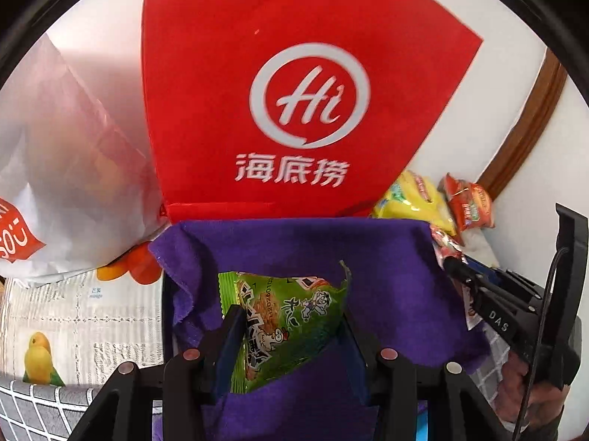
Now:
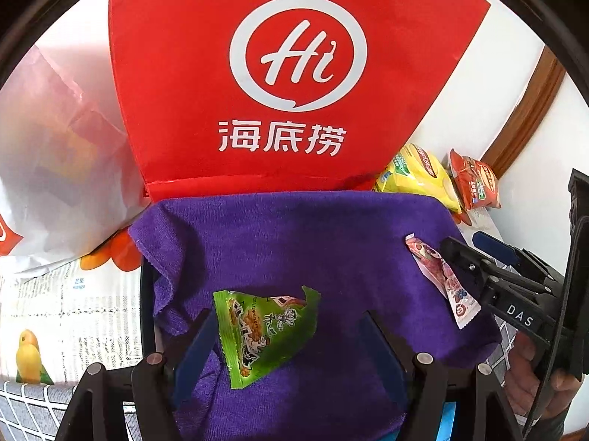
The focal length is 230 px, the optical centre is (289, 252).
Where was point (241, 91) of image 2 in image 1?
[257, 129]
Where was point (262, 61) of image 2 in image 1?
[278, 103]
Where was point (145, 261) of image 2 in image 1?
[166, 276]
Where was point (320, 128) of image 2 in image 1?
[326, 162]
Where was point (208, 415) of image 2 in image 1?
[220, 417]
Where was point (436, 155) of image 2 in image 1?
[432, 180]
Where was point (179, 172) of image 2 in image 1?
[198, 197]
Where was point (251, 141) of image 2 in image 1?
[264, 172]
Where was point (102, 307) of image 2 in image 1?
[119, 316]
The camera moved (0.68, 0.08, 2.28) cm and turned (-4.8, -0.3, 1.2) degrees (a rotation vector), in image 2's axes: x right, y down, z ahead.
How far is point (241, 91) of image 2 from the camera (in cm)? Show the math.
Match in image 1: (257, 129)
Lens distortion: too large to triangulate
Depth ≈ 11.2 cm
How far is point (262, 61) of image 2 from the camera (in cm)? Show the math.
Match in image 1: (278, 103)
Lens distortion: too large to triangulate
Depth ≈ 9.6 cm
